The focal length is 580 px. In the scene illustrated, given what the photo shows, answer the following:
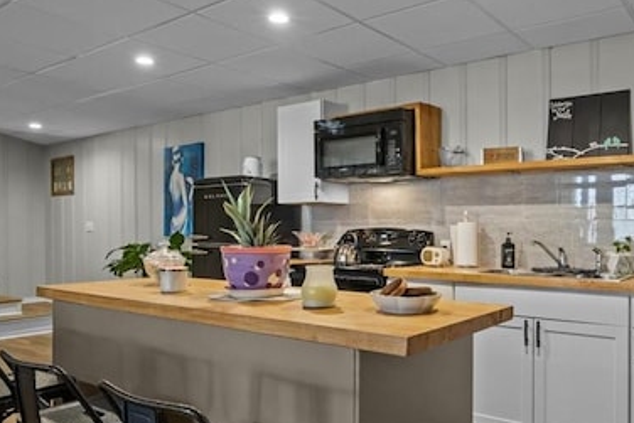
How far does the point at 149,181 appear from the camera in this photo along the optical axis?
669 centimetres

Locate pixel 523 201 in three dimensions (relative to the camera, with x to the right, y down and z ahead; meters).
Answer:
(1.37, -0.07, 3.75)

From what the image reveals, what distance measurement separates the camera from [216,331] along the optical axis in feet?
6.10

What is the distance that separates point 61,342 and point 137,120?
14.0 feet

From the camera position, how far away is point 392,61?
162 inches

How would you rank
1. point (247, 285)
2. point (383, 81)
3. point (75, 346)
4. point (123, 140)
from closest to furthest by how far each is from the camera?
point (247, 285), point (75, 346), point (383, 81), point (123, 140)

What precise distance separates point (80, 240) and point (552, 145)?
20.0ft

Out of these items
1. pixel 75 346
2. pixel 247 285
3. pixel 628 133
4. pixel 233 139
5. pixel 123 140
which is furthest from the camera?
pixel 123 140

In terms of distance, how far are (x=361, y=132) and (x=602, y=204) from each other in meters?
1.71

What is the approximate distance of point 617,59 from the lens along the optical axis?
3.40 meters

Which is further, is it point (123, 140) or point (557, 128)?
point (123, 140)

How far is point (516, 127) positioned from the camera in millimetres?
3809

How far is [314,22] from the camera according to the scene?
135 inches

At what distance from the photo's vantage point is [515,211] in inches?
149

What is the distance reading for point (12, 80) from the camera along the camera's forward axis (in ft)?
16.3

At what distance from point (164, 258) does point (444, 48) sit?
2358 millimetres

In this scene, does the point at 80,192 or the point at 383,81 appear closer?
the point at 383,81

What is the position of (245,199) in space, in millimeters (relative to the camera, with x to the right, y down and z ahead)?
(-229, -36, 1940)

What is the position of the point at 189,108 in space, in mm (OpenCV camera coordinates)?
(-1217, -991, 5855)

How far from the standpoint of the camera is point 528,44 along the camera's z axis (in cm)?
364

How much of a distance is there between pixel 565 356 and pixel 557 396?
8.8 inches

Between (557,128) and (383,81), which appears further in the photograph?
(383,81)

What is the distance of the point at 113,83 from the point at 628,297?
4.16 m
